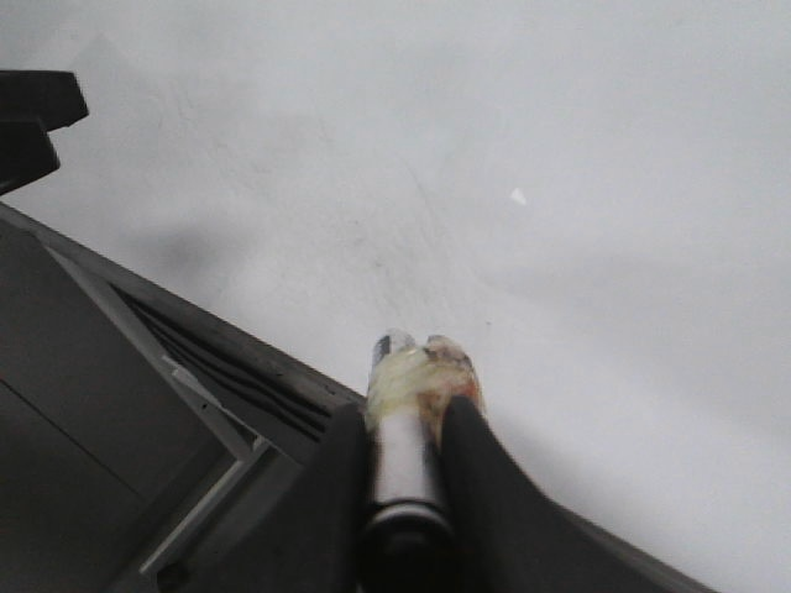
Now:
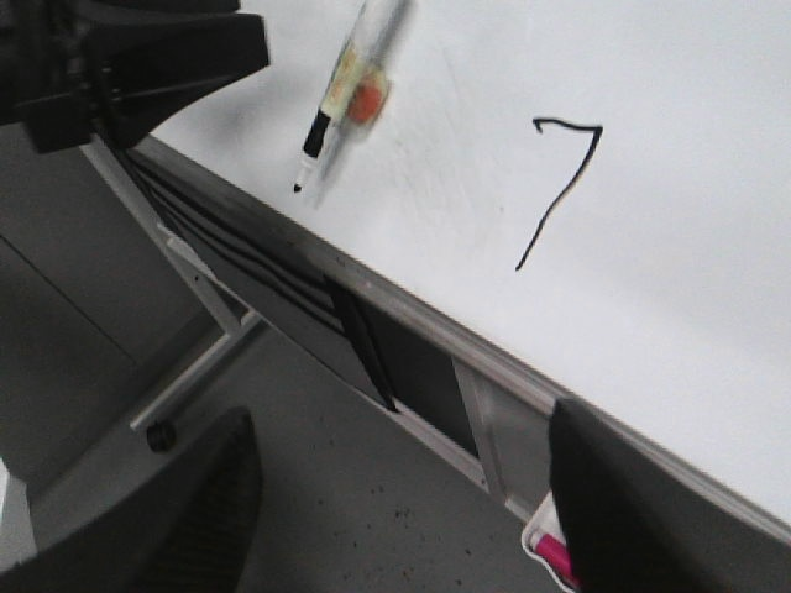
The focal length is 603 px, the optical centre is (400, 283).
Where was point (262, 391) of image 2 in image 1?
hidden
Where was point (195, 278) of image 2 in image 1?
[203, 407]
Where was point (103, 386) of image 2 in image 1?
[111, 529]
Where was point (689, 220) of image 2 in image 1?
[686, 326]
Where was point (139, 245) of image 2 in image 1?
[145, 377]
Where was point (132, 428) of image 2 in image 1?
[142, 573]
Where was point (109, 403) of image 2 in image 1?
[118, 547]
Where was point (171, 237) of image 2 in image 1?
[176, 368]
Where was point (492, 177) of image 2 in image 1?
[475, 293]
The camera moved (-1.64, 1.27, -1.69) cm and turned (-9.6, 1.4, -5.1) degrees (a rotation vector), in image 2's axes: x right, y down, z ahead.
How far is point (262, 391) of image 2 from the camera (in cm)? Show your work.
In image 1: hidden, so can't triangulate
Estimated depth ≈ 141.6 cm
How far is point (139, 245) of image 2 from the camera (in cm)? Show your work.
In image 1: (145, 377)
Lens distortion: small
Without the rotation = (145, 377) rotated by (9.6, -1.4, 5.1) degrees = (127, 252)
Shift in x = 127 − 139 = -12 px
Pixels from centre = 127 − 400 = -273 px
Depth = (focal length × move right − pixels from centre × move ahead) / shift = (603 × (-1.64) − (-273) × (-1.69)) / (-12) = (-988.92 − 461.37) / (-12) = -1450.29 / (-12) = 120.9 cm
